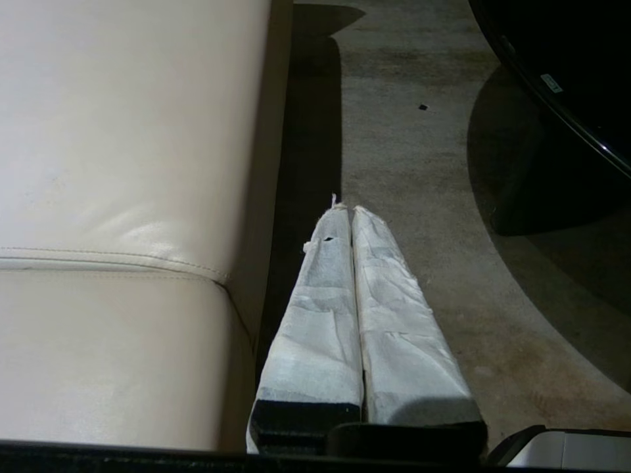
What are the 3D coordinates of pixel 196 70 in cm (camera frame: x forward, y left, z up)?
(40.3, 11.4, 15.8)

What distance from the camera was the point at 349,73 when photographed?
3.389ft

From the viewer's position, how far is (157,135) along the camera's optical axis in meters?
0.365

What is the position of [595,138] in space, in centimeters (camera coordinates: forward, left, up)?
(36.7, -23.9, 8.4)

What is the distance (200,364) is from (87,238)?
13.5 cm

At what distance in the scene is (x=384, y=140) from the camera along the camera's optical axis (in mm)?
924

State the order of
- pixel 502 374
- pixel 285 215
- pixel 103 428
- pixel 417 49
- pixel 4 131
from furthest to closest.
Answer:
pixel 417 49 > pixel 285 215 > pixel 502 374 > pixel 4 131 > pixel 103 428

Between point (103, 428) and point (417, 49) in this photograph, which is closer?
point (103, 428)

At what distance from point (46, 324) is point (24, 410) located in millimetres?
56

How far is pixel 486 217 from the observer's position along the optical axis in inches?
32.73

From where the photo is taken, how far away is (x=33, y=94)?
38.5 cm

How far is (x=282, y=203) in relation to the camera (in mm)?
839

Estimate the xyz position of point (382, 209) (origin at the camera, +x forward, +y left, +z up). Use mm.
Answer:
(822, -127, 52)

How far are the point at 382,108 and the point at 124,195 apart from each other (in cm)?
75.2

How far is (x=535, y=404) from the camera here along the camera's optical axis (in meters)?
0.661

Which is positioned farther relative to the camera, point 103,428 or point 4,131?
point 4,131

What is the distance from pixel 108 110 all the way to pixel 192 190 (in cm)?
11.8

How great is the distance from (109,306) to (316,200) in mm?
583

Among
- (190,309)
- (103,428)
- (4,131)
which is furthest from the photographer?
(4,131)

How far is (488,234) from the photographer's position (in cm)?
81.1

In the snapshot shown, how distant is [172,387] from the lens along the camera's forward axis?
0.879 feet

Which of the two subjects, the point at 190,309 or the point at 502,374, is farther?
the point at 502,374

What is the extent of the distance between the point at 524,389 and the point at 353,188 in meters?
0.463
